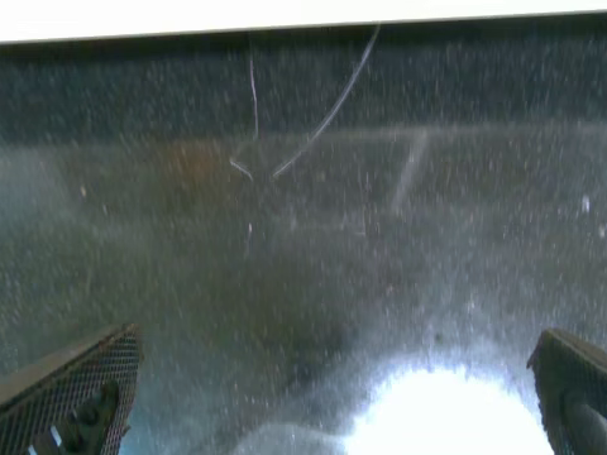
What distance separates the spot at pixel x=406, y=91 from the camera? In cm, please.
34.6

What's the distance from my viewpoint to the spot at pixel x=195, y=257? In cm, please.
31.8

What's the range from the camera to the spot at pixel x=6, y=345? In cm, please.
30.8

Find the depth of the spot at pixel x=510, y=412. In cm, please.
27.1

What's the depth to the spot at pixel x=414, y=309? In cm, please.
29.6

